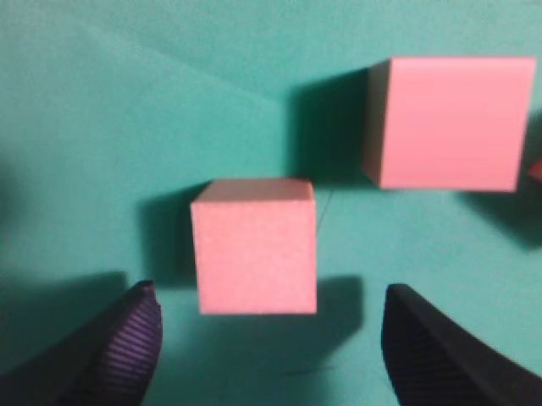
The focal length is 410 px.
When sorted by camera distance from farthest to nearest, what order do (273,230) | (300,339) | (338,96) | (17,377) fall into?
1. (300,339)
2. (338,96)
3. (273,230)
4. (17,377)

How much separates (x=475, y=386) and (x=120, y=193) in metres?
0.110

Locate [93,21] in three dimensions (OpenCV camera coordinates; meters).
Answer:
(-0.053, -0.049, 0.123)

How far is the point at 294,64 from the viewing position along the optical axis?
12.2 centimetres

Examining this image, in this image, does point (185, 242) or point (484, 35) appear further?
point (185, 242)

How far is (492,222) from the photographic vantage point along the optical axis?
130 mm

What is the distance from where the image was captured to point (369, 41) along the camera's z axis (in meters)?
0.118

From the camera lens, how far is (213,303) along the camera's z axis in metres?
0.108

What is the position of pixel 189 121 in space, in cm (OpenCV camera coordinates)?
(-2.6, -2.0, 12.8)

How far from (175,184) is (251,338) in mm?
59

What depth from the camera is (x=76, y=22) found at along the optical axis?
0.404ft

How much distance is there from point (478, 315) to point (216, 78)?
0.113 m

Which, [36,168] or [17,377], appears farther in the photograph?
[36,168]

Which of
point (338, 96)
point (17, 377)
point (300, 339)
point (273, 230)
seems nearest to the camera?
point (17, 377)

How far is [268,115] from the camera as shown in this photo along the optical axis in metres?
0.126

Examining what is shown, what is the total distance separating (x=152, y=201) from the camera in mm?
134

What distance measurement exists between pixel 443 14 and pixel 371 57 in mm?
22

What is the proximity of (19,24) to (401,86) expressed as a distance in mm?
112

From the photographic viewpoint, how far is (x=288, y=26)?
0.391 ft

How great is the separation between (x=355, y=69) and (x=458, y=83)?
0.035m

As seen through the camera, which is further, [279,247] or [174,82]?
[174,82]

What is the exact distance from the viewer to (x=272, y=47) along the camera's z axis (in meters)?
0.121

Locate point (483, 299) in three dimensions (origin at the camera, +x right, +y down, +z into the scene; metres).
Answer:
(0.068, 0.036, 0.136)
